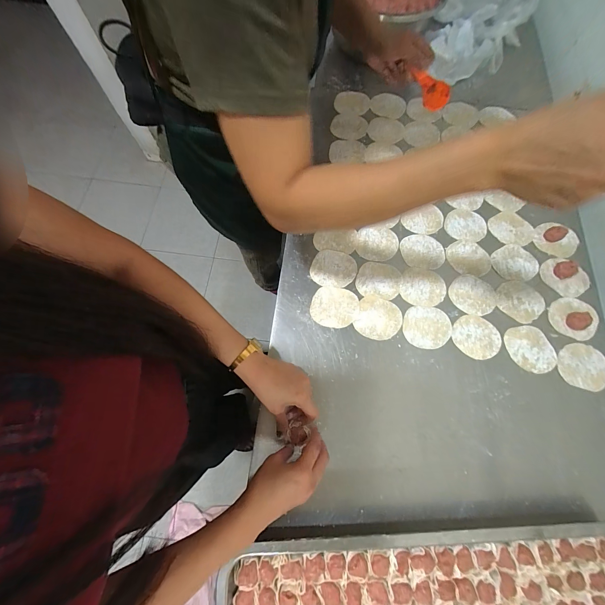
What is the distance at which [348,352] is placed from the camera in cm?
47.3

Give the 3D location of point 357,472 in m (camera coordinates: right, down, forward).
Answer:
(0.084, 0.258, 0.416)

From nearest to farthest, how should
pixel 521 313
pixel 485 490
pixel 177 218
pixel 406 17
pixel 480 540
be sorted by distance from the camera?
pixel 480 540 < pixel 485 490 < pixel 521 313 < pixel 406 17 < pixel 177 218

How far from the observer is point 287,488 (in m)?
0.326

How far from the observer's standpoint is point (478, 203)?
570 mm

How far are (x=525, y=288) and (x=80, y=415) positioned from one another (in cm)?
65.8

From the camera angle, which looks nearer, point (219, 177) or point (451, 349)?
point (451, 349)

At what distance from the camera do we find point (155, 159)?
4.701 feet

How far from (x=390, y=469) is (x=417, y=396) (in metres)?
0.118

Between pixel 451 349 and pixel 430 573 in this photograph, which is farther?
pixel 451 349

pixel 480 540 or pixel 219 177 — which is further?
pixel 219 177

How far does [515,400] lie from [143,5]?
0.772 meters

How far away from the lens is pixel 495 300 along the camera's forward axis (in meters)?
0.505

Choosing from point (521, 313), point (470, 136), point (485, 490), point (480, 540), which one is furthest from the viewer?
point (521, 313)

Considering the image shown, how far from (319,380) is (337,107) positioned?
23.88 inches

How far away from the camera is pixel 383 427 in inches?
17.14

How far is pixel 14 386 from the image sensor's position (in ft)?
0.411

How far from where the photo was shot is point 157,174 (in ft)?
4.833

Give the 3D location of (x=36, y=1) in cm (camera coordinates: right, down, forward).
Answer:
(-113.4, -128.3, 116.4)

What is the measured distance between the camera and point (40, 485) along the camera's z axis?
129mm

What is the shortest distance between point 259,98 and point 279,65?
0.031 metres

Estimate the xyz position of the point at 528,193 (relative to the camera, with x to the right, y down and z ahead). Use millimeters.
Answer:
(196, -95, 237)

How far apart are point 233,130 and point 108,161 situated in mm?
1686
